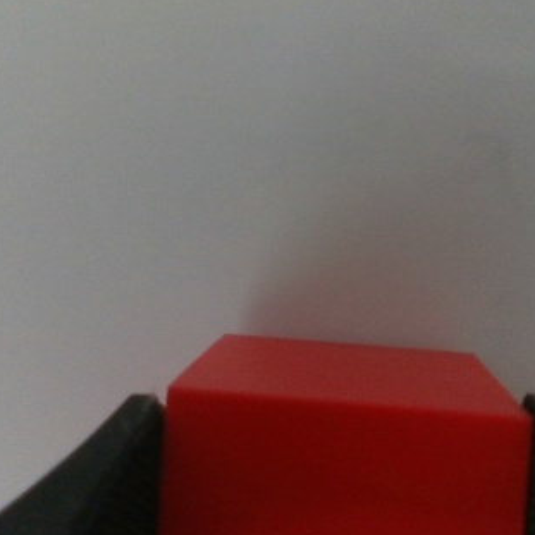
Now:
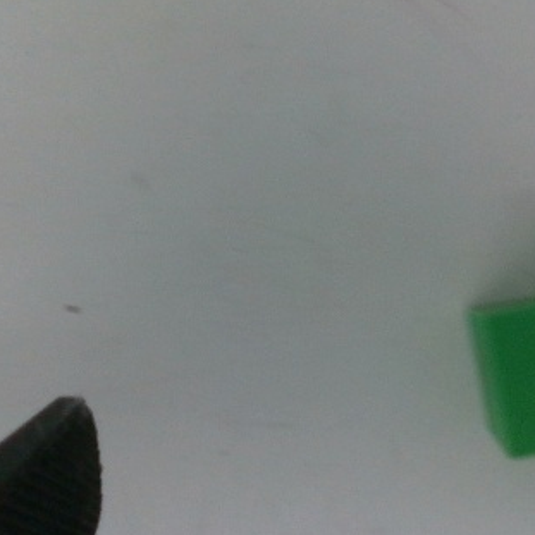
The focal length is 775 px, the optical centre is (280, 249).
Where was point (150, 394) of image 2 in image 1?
out of view
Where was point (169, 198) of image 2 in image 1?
out of view
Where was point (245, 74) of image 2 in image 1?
out of view
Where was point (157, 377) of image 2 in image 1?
out of view
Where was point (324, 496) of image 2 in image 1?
out of view
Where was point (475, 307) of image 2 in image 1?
out of view
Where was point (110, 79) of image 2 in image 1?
out of view
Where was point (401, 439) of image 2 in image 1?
out of view
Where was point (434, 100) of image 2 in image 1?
out of view
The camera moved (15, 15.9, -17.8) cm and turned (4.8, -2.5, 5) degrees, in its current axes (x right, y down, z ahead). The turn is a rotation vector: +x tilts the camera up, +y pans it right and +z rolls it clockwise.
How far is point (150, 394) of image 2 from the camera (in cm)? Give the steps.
Match in image 1: out of view, so can't triangulate
Depth ≈ 32.4 cm
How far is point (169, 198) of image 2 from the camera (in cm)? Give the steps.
Match in image 1: out of view, so can't triangulate
Depth ≈ 32.7 cm
